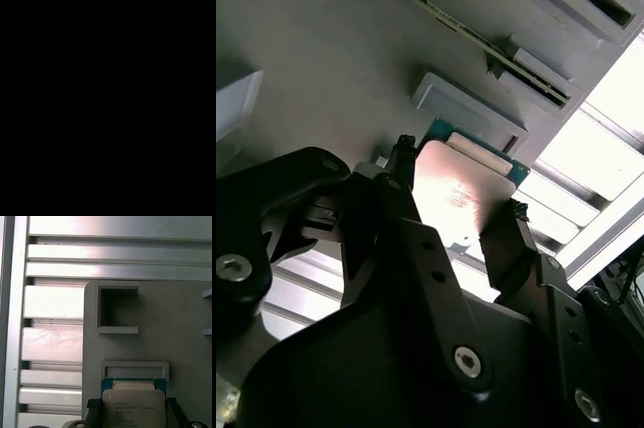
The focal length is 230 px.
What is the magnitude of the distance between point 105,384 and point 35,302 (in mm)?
109

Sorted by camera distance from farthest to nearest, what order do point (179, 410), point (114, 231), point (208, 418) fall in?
1. point (114, 231)
2. point (208, 418)
3. point (179, 410)

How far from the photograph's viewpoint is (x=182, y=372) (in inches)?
7.71

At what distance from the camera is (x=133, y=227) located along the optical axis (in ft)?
0.695

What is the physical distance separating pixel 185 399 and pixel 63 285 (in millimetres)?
153

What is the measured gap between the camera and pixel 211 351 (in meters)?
0.195

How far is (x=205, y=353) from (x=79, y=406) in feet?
0.408

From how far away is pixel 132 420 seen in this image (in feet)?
0.489

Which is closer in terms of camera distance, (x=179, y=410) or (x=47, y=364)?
(x=179, y=410)

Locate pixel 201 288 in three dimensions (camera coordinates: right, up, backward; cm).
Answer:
(8.7, 3.0, -19.8)

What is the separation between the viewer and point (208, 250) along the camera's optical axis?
0.677ft

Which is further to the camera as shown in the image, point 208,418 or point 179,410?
point 208,418

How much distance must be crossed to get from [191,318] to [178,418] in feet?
0.331

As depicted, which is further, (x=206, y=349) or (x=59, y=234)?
(x=59, y=234)

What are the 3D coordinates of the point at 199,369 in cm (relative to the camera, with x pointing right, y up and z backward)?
(8.3, -4.3, -19.5)

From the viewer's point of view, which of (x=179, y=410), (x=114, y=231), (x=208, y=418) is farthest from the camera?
(x=114, y=231)

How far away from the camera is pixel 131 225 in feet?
0.696

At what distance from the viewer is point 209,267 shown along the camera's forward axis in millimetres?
205

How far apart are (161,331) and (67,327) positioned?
0.290ft

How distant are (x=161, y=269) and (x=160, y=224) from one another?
0.044 metres

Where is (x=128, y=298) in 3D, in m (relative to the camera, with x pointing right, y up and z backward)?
(0.020, 0.021, -0.202)

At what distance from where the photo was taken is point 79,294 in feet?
0.703

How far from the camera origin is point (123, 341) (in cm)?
20.1
